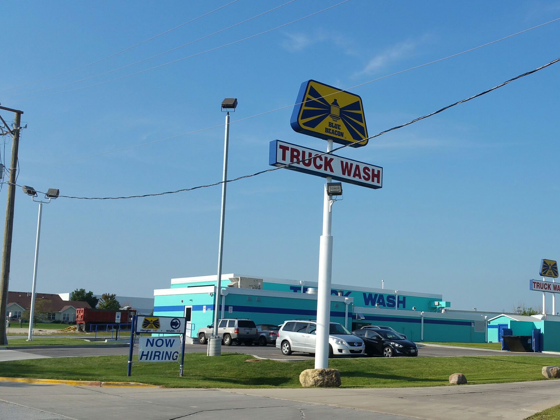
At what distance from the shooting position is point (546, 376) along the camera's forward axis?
20.3 meters

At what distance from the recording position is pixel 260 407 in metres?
11.2

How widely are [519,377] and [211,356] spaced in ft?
37.5

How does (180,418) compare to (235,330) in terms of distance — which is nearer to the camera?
(180,418)

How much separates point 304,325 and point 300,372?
18.4 feet

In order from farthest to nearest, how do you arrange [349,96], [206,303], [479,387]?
[206,303] → [349,96] → [479,387]

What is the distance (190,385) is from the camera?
1510cm

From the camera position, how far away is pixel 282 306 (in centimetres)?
4403

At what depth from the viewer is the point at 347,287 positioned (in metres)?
62.0

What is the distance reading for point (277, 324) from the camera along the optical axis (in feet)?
143

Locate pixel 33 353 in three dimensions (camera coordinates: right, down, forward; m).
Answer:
(-10.95, 6.35, 24.98)

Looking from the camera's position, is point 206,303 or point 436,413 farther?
point 206,303

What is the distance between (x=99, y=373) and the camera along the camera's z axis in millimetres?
17963

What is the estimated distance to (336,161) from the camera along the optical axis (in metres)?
19.5

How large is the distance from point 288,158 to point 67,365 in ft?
34.0

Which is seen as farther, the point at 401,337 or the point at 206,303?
the point at 206,303

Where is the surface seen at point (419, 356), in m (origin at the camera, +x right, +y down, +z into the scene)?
(6.51, 6.84, 26.08)

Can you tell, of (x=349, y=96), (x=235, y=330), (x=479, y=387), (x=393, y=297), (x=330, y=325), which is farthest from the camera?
(x=393, y=297)

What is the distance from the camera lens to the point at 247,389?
599 inches

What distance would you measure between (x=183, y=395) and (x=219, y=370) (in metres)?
6.47

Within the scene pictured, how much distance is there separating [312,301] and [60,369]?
95.8 ft

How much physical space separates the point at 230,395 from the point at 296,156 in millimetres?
8352

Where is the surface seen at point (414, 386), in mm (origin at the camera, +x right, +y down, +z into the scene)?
(4154, 5443, 17258)
